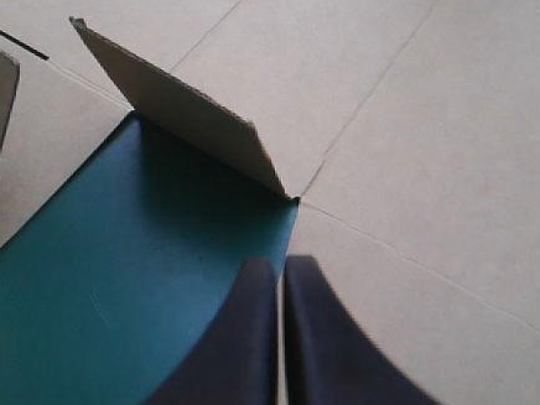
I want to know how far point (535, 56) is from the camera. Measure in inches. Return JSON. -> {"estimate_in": 13.5}
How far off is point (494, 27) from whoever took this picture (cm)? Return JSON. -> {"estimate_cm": 35.2}
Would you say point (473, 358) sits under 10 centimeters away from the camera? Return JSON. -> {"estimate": false}
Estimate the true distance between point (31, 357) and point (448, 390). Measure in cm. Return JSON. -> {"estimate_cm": 17.6}
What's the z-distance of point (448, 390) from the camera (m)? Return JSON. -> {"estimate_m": 0.268}
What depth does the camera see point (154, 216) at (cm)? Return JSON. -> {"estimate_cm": 30.7}
